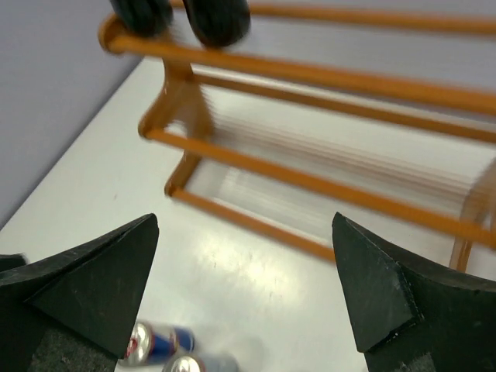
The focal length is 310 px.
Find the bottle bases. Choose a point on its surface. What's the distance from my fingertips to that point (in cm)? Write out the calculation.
Where the fingertips would meet: pixel (243, 222), depth ≈ 14.9 cm
Bottle bases: pixel (143, 12), depth ≈ 34.5 cm
Forward = object depth - fingertip depth = 34.5 - 14.9 = 19.6 cm
Right of the fingertips ≈ -12.1 cm
Down from the fingertips ≈ -21.6 cm
Distance = √(forward² + right² + down²) = √(19.6² + (-12.1)² + (-21.6)²) = 31.6 cm
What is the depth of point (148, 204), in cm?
60.9
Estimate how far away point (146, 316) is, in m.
0.501
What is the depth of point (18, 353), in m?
0.067
